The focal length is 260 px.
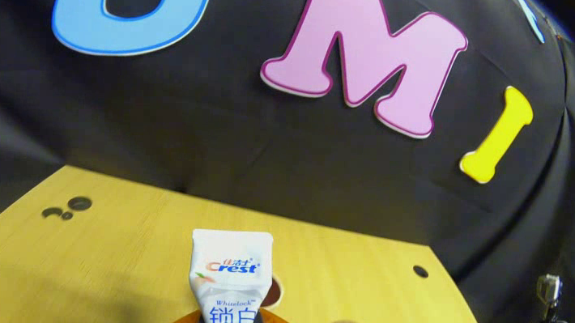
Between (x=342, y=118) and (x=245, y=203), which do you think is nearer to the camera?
(x=342, y=118)

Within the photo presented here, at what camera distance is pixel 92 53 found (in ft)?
1.03

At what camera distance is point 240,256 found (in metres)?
0.13

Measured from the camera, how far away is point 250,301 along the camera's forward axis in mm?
114

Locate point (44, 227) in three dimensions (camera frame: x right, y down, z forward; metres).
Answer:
(-0.414, 0.114, 0.285)

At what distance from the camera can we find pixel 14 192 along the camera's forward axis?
1.204ft

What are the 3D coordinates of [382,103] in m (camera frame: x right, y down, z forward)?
(0.171, -0.120, 0.432)

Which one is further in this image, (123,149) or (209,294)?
(123,149)

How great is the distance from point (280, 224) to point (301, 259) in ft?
0.38

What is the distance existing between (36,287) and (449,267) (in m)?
1.14

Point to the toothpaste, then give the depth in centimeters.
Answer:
(232, 282), 11.9 centimeters

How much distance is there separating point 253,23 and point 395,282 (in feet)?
2.05

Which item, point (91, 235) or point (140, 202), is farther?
point (140, 202)

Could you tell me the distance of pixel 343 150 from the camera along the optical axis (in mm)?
485

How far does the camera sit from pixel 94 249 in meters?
0.30

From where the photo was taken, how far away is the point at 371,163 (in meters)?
0.50

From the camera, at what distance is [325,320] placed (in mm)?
339

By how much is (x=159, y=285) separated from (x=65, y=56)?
488 mm
